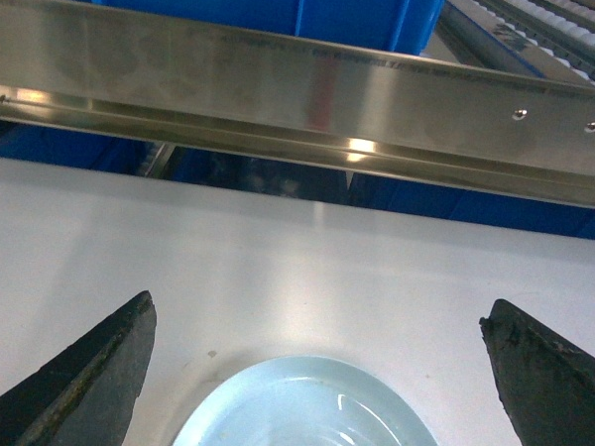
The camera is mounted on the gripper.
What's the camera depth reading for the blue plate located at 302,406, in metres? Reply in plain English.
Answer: 0.275 metres, roughly.
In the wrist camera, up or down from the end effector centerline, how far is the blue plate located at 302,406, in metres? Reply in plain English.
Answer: Offset is 0.182 metres down.
